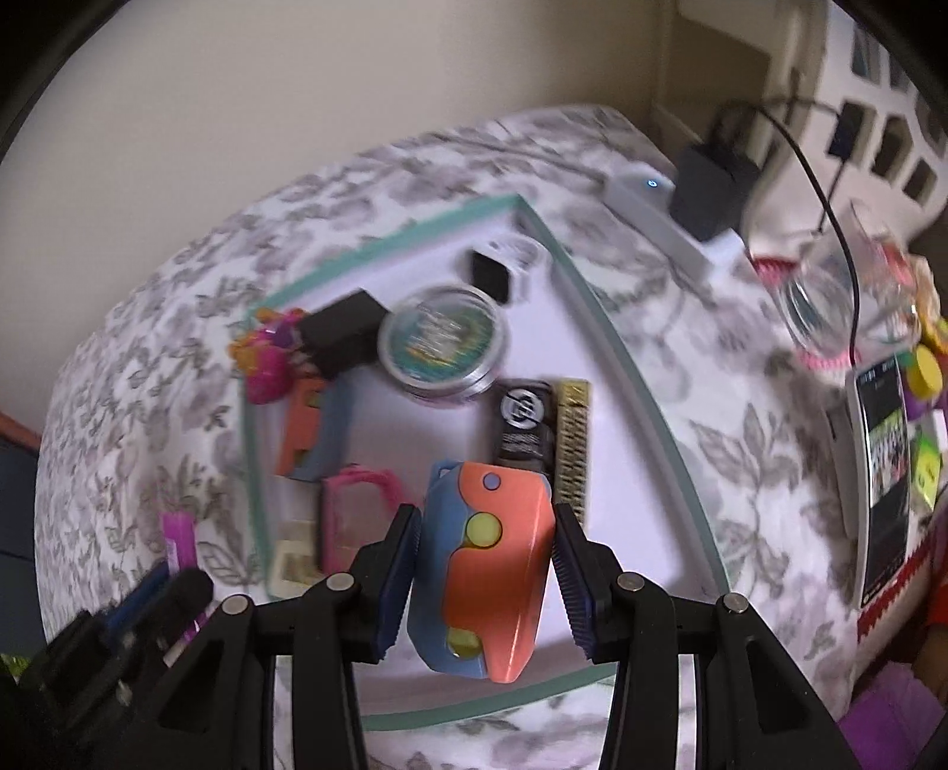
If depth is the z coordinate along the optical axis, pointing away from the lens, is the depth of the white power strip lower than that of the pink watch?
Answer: no
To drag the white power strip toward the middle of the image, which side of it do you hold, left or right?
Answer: left
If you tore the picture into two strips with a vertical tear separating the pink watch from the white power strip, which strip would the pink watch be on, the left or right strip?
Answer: left
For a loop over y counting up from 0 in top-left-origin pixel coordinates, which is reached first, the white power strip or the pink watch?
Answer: the white power strip
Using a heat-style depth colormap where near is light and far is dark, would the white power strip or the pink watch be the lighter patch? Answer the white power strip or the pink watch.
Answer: the pink watch
